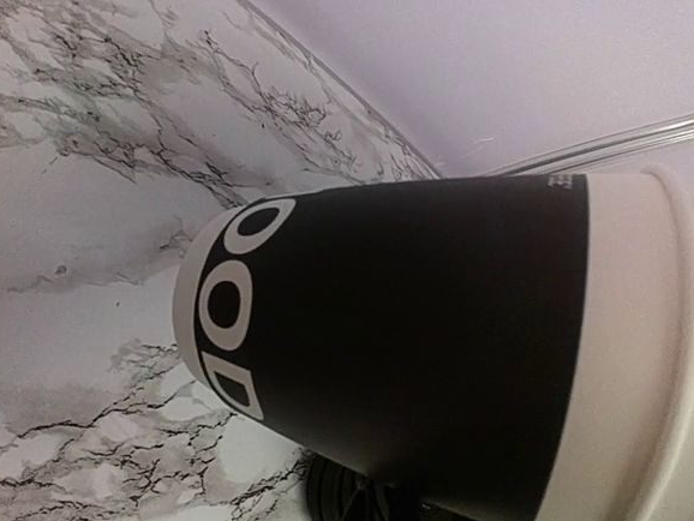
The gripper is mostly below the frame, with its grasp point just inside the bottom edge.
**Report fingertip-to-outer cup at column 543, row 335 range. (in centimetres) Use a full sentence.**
From the end effector fingertips to the outer cup at column 543, row 335 it is 6.6cm.

